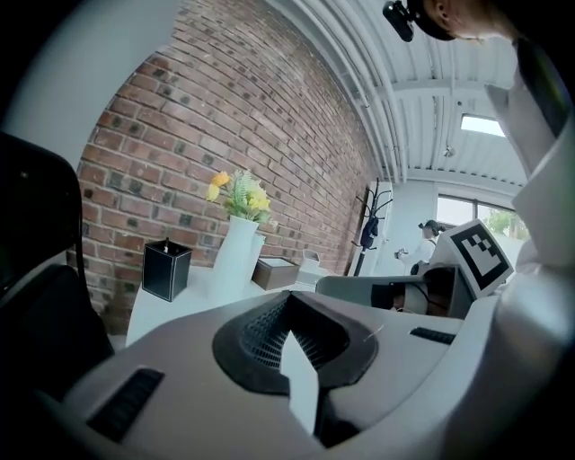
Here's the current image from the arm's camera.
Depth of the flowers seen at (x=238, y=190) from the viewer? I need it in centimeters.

29.8 centimeters

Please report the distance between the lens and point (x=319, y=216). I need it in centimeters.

101.0 centimeters

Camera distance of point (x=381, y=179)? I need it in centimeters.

237.3 centimeters

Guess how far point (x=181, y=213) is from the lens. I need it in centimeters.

41.5 centimeters

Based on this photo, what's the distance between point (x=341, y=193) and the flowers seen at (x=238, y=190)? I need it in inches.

44.2 inches

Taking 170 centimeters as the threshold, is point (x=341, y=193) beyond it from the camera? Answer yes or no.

no

